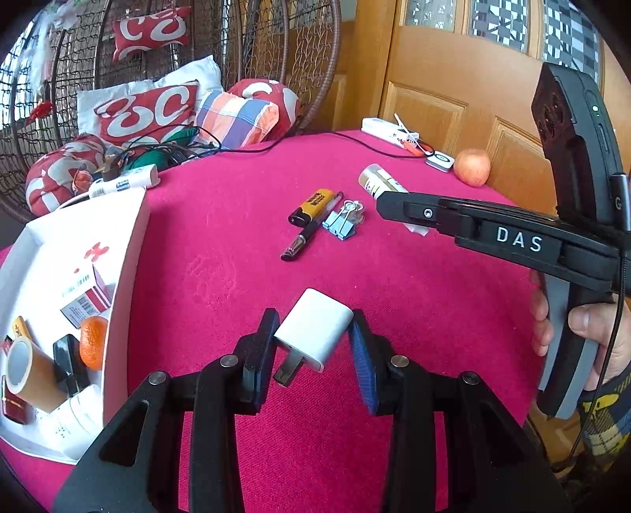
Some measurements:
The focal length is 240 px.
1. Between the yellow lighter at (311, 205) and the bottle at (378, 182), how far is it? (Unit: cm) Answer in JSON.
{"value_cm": 13.3}
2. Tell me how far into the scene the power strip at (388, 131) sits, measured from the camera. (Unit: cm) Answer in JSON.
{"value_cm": 53.9}
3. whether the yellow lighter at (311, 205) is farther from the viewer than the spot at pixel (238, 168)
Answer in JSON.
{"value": false}
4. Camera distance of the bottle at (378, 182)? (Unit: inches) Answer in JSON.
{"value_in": 6.2}
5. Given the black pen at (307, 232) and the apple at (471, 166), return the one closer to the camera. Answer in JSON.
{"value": "black pen"}
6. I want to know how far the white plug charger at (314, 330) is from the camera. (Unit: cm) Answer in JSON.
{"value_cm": 9.8}
